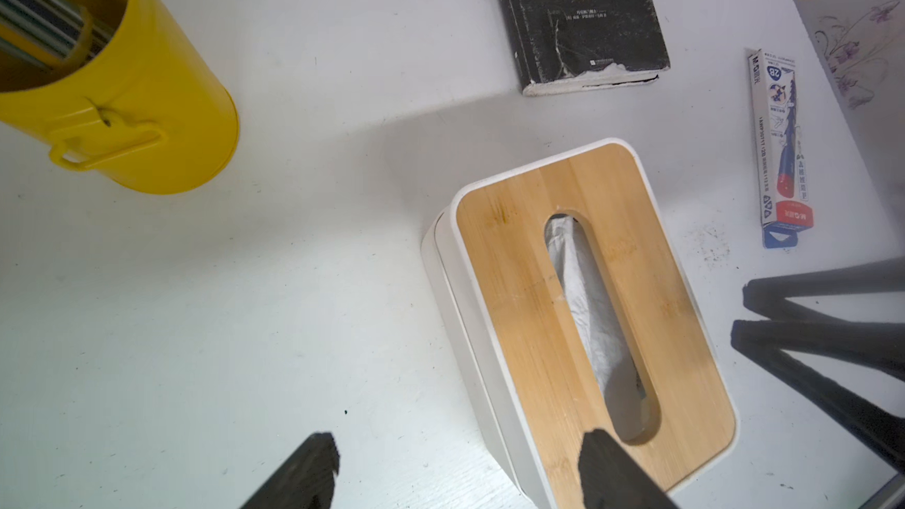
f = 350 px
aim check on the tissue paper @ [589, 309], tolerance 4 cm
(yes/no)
No
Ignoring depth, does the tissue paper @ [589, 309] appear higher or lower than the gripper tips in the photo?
Higher
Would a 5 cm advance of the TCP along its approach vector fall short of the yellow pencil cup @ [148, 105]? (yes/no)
Yes
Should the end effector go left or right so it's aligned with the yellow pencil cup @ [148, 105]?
Left
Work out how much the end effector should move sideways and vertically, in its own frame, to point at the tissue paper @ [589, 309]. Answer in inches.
3.1 in right, then 1.6 in down
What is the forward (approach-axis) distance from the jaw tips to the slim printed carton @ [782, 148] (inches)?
11.9 in
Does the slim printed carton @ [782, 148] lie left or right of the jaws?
Right
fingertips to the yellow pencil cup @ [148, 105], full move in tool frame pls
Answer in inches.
5.9 in left, then 2.8 in up, then 4.5 in forward
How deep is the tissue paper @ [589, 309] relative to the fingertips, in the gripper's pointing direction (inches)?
4.5 in
